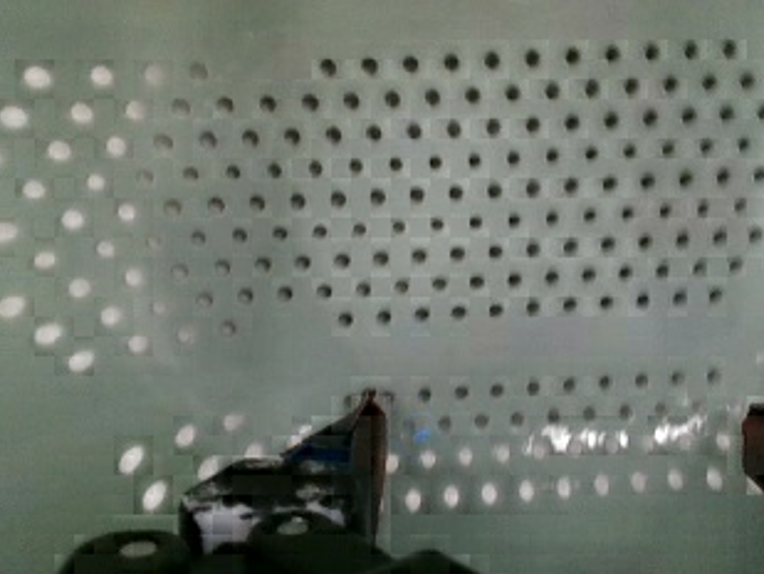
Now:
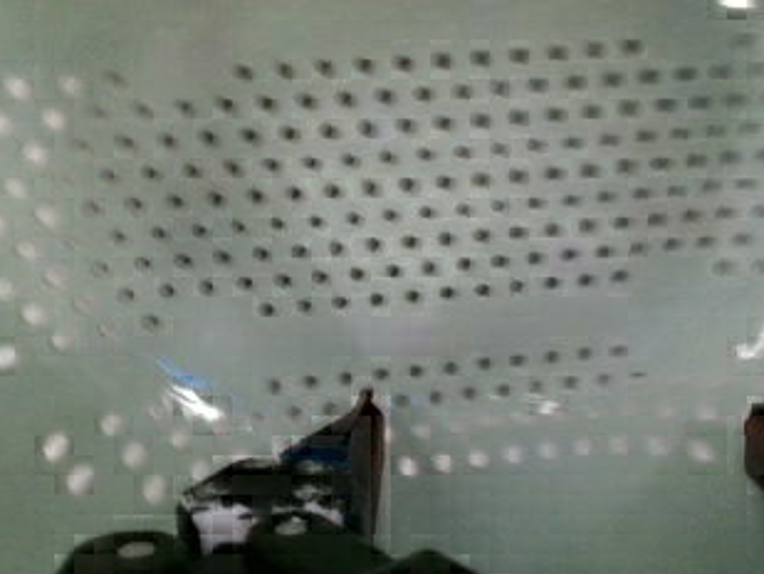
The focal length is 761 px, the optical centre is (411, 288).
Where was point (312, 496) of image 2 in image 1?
on the gripper
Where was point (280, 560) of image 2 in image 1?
on the gripper
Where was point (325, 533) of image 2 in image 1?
on the gripper
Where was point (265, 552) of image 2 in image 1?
on the gripper
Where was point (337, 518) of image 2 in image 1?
on the gripper
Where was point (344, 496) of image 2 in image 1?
on the gripper
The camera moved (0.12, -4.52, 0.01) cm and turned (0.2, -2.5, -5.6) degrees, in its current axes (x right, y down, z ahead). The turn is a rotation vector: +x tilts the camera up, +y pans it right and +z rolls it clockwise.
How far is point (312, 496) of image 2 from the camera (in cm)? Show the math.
Same point in image 1: it moves with the camera, so can't triangulate
Depth by eye ≈ 11.3 cm
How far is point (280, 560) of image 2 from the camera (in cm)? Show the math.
Same point in image 1: it moves with the camera, so can't triangulate
Depth by eye ≈ 9.6 cm
